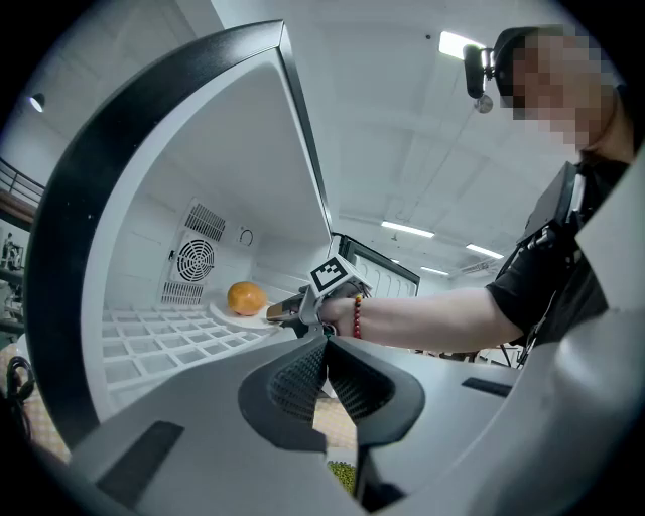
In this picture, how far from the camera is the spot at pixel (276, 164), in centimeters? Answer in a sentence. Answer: The estimated depth of the spot at pixel (276, 164) from the camera is 16.3 cm.
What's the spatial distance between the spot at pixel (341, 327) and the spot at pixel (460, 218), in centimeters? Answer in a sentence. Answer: The distance of the spot at pixel (341, 327) from the spot at pixel (460, 218) is about 461.7 cm.
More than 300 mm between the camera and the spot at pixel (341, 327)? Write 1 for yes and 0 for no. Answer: 0
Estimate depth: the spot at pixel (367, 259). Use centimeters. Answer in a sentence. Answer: In this image, the depth of the spot at pixel (367, 259) is roughly 44.1 cm.
